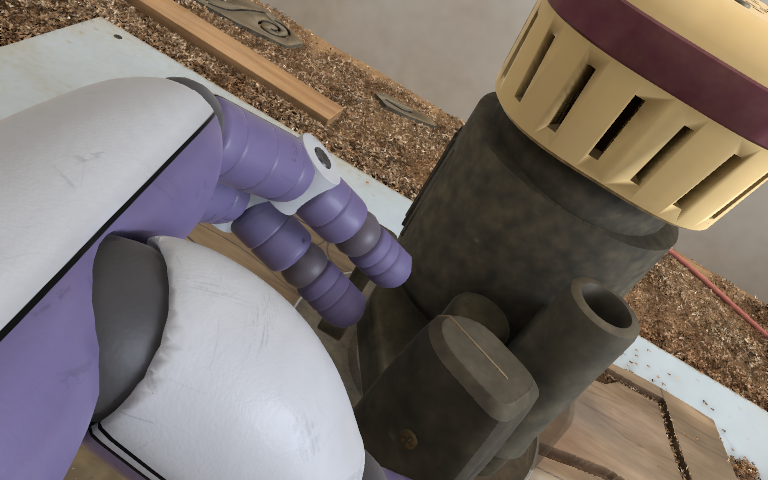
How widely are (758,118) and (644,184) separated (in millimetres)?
41

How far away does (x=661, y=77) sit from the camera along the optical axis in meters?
0.202

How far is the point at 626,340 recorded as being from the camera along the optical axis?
8.78 inches

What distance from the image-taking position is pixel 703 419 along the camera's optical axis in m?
0.497

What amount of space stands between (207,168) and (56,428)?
5.8 centimetres

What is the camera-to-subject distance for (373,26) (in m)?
2.328

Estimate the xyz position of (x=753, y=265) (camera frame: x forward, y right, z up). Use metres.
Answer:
(2.377, 1.381, -0.095)

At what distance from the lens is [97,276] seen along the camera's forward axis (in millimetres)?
77

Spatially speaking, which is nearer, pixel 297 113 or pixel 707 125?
pixel 707 125

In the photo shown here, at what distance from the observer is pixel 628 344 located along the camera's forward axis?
8.87 inches

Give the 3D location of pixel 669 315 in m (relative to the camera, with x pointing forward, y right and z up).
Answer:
(0.696, 0.312, -0.083)

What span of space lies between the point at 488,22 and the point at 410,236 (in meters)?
2.074

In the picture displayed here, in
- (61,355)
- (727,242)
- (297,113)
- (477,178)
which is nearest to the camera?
(61,355)

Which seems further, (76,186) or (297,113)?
(297,113)

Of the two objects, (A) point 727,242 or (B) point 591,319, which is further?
(A) point 727,242

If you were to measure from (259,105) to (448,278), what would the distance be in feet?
1.340

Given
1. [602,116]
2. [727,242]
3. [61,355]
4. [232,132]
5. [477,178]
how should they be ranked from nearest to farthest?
[61,355] → [232,132] → [602,116] → [477,178] → [727,242]

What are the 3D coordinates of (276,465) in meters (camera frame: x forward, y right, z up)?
(0.087, -0.015, -0.031)

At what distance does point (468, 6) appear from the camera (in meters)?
2.203

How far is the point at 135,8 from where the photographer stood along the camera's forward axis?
2.182 feet

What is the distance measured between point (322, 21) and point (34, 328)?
8.063ft

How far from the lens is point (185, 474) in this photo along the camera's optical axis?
8.3 centimetres

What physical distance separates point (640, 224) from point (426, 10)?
7.052 feet
